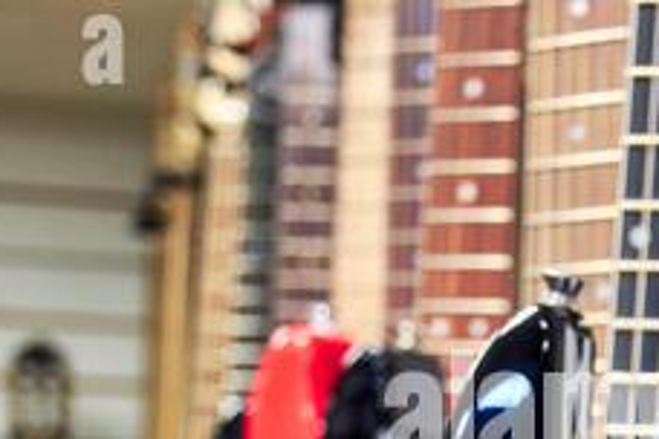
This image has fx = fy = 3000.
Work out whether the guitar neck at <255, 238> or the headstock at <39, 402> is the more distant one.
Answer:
The headstock.
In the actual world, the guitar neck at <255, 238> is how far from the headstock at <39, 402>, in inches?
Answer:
63.9 in.
